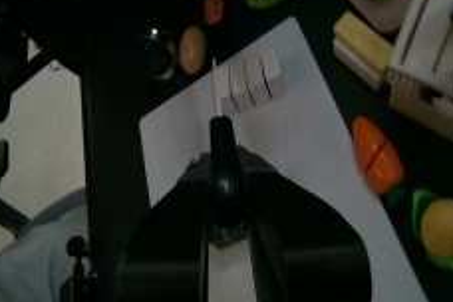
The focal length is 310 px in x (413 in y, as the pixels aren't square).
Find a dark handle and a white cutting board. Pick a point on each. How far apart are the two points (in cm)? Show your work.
Dark handle: pixel (219, 179), depth ≈ 11.4 cm
White cutting board: pixel (312, 144), depth ≈ 38.9 cm
Gap across the image ≈ 12.5 cm
Depth gap = 38.9 - 11.4 = 27.5 cm
Straight-line distance = sqrt(gap across the image^2 + depth gap^2) = sqrt(12.5^2 + 27.5^2) = 30.2 cm
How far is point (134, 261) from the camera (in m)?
0.074
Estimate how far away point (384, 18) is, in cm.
40.2
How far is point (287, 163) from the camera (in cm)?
39.4
